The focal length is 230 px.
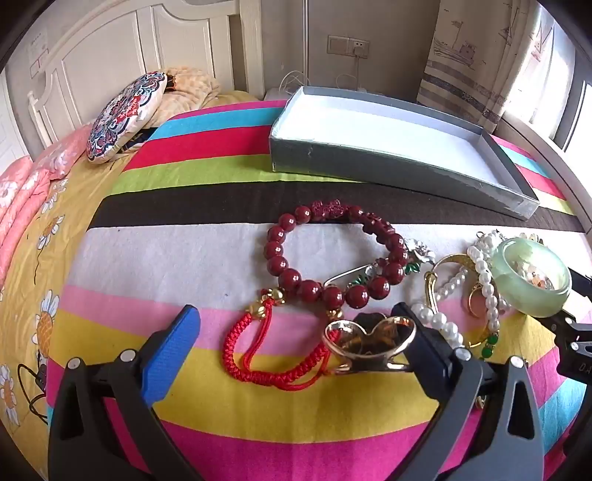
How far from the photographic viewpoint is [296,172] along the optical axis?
0.184 meters

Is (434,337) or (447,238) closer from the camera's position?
(434,337)

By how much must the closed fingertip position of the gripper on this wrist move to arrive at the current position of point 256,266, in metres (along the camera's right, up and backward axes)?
(-0.023, 0.021, -0.003)

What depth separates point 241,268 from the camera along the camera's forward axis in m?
0.133

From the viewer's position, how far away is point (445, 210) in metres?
0.163

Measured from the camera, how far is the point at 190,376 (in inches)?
3.71

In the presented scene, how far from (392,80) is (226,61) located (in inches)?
28.11

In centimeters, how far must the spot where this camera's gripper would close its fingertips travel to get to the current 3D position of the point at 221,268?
4.8

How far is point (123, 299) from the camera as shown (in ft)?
0.385

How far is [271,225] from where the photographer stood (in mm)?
153

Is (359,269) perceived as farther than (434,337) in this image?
Yes

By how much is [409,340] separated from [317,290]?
49 mm

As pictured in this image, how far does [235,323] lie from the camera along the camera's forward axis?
11.1cm

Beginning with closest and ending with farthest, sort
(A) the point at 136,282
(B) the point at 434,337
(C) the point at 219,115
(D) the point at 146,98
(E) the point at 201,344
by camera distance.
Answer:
(B) the point at 434,337, (E) the point at 201,344, (A) the point at 136,282, (C) the point at 219,115, (D) the point at 146,98

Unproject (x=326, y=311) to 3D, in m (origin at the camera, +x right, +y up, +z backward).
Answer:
(0.016, -0.035, -0.114)

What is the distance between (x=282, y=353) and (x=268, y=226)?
8.3 cm

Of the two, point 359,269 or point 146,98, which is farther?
point 146,98

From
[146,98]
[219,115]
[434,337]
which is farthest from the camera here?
[146,98]

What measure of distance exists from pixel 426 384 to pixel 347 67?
104.2 centimetres

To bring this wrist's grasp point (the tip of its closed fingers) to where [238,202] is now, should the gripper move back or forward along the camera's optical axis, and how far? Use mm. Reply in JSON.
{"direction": "forward", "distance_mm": 36}

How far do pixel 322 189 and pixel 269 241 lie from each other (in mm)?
66

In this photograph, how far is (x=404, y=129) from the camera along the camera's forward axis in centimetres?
24.7

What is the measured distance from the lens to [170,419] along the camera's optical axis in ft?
0.257

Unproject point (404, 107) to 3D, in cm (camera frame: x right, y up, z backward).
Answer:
(15.3, 19.2, -25.2)

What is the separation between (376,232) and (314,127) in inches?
6.43

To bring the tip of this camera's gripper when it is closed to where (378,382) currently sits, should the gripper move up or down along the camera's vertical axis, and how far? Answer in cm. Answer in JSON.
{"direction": "down", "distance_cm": 3.4}

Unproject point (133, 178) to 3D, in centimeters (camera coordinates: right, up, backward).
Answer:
(-17.8, 7.2, -19.7)
